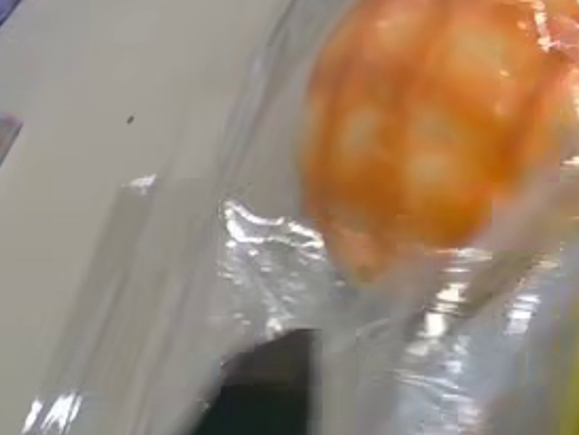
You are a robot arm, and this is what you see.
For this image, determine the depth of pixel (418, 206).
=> 139 millimeters or so.
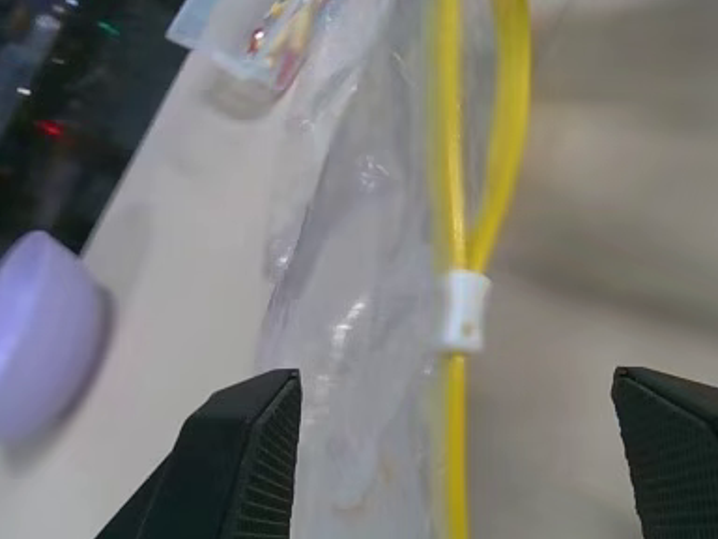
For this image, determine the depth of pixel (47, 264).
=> 422 millimeters or so.
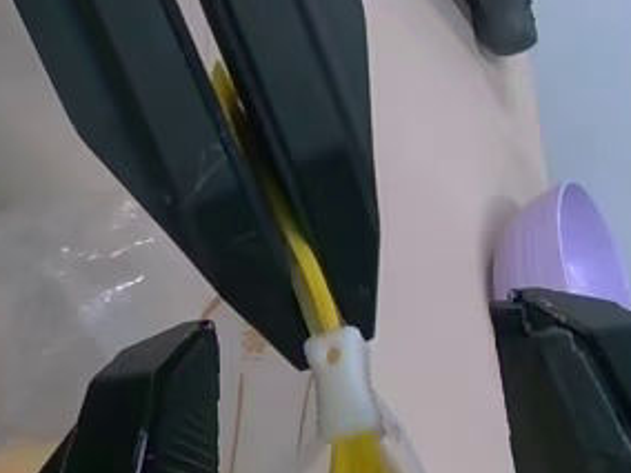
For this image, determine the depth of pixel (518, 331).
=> 87 millimeters or so.
